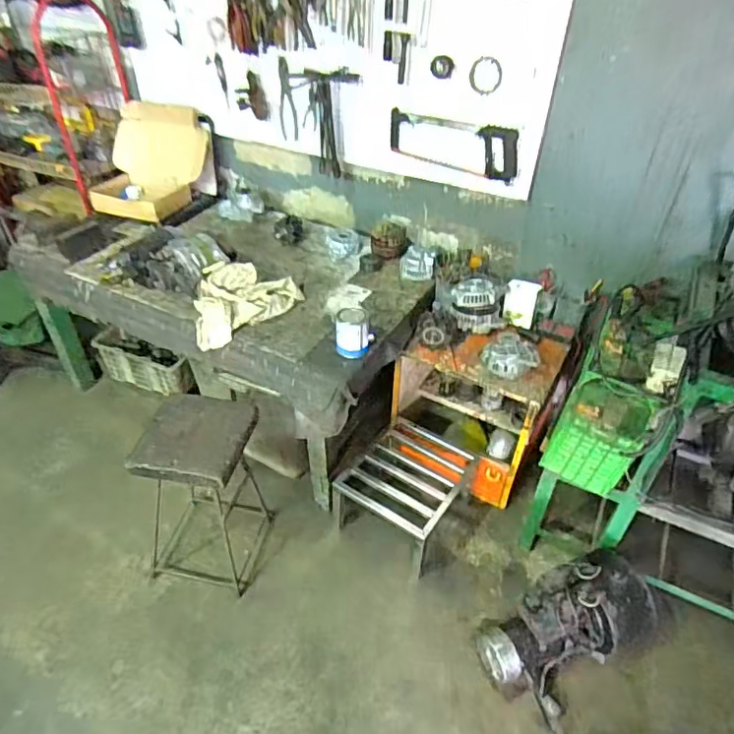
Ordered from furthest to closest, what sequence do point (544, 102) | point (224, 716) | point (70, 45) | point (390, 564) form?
point (70, 45) > point (390, 564) > point (544, 102) > point (224, 716)

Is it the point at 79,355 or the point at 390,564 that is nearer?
the point at 390,564

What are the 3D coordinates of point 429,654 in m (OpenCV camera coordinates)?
(0.157, 0.725, 1.380)

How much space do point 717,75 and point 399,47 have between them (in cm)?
78.1

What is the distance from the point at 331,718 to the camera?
1271 millimetres

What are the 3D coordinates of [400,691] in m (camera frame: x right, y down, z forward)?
(0.082, 0.780, 1.318)

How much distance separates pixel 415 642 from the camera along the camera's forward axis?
1.400 metres

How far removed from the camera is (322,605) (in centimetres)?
148.0

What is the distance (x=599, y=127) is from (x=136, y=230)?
57.43 inches

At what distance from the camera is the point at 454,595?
1.467 meters

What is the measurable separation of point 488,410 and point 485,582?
0.522m

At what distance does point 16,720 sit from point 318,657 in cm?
69.3

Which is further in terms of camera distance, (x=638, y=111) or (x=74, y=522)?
(x=74, y=522)

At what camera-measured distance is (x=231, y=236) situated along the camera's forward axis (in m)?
1.945

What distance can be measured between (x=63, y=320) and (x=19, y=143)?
0.922 m

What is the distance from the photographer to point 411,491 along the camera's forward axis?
5.105 ft

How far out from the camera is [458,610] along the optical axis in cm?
144.2

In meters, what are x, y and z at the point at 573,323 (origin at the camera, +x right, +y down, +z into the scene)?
(0.637, -0.135, 1.693)

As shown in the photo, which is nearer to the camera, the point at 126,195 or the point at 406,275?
the point at 406,275

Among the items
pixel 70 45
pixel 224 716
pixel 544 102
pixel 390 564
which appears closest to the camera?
pixel 224 716

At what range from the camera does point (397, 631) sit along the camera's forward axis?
1446mm

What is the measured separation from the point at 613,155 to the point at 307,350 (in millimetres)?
968

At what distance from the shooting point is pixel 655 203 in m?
1.475
